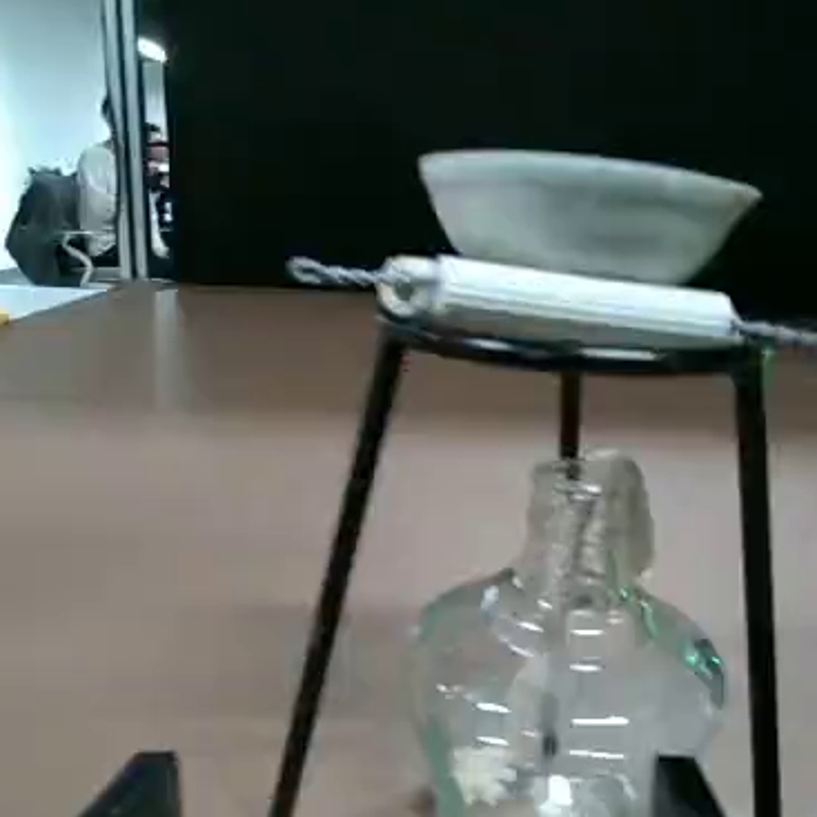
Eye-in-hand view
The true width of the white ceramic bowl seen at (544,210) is 2 centimeters.
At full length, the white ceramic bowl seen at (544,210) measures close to 5 centimeters.
